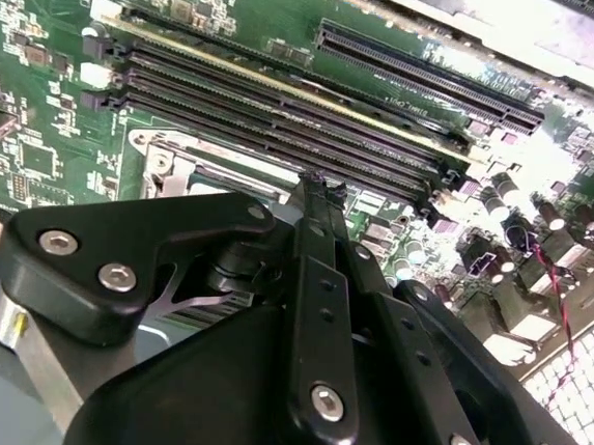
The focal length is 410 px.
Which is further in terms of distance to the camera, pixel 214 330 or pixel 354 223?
pixel 354 223

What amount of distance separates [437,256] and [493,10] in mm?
143

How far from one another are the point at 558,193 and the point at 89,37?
0.197 m

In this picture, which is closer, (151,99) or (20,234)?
(20,234)

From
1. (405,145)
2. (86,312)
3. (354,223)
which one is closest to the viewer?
(86,312)

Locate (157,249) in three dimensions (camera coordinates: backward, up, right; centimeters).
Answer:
(-8.2, -0.5, -2.8)

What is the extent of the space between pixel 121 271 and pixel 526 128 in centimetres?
15.0

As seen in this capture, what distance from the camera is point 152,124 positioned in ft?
0.574

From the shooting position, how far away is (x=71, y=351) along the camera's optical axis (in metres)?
0.066

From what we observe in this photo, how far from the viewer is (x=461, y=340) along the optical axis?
0.104 metres

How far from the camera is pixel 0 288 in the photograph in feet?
0.229

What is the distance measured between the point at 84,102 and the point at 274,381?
0.133m

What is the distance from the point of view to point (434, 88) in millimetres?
151

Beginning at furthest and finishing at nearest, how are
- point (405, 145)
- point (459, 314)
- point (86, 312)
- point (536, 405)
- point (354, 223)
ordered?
point (459, 314) > point (354, 223) > point (405, 145) > point (536, 405) > point (86, 312)

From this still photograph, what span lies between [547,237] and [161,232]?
0.183 metres

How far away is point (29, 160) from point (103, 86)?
7.1cm

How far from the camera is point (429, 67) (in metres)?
0.150

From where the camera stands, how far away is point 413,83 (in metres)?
0.149

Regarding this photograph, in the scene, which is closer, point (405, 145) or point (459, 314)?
point (405, 145)

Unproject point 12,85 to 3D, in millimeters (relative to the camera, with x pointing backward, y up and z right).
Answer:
(-168, 57, -119)

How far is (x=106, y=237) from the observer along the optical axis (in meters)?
0.077

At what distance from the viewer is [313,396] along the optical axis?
6.2 centimetres

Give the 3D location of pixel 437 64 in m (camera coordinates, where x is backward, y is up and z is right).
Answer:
(-0.153, 0.058, 0.052)
